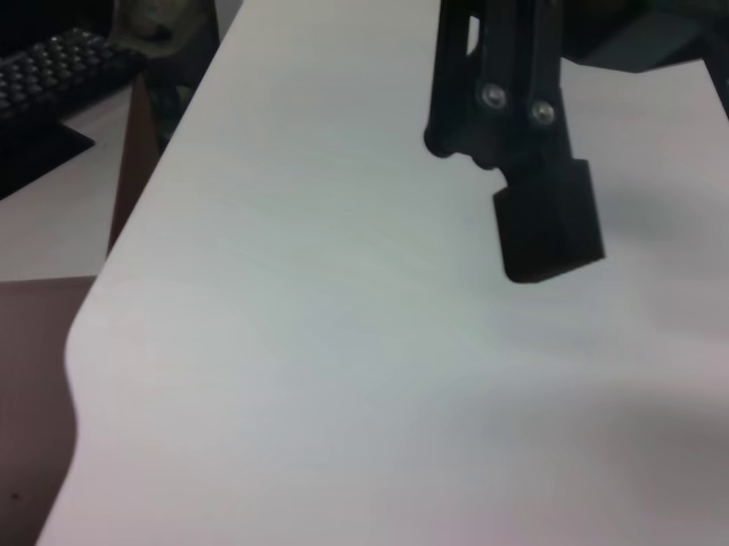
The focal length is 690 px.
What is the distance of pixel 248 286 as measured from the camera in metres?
0.285

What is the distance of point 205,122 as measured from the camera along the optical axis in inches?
14.32

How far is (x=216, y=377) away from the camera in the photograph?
0.254 meters

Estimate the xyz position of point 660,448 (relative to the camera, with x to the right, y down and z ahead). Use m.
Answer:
(0.098, 0.058, 0.237)

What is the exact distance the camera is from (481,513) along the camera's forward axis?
0.722ft

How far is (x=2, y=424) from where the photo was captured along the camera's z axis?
648 millimetres

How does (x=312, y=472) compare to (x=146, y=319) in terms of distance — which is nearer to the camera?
(x=312, y=472)

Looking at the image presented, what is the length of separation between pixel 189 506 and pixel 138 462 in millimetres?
25

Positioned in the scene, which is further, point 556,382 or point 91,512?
point 556,382

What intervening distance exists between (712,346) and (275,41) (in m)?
0.299

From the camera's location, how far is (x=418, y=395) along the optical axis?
0.820 feet

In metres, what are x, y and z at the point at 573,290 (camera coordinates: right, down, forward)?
(0.083, 0.005, 0.285)

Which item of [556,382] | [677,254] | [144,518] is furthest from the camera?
[677,254]

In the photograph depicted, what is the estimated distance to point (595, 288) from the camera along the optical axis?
0.937 ft

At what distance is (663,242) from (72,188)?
548 millimetres

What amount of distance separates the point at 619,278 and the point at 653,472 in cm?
8.8

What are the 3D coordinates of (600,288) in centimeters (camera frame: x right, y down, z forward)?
(9.5, 0.4, 28.6)

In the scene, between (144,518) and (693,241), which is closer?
(144,518)

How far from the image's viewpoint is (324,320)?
10.74 inches

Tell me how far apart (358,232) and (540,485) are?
134 mm

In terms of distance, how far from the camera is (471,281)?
28.8cm

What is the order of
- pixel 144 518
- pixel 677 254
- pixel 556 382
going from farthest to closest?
pixel 677 254, pixel 556 382, pixel 144 518

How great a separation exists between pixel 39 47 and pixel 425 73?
0.546 meters
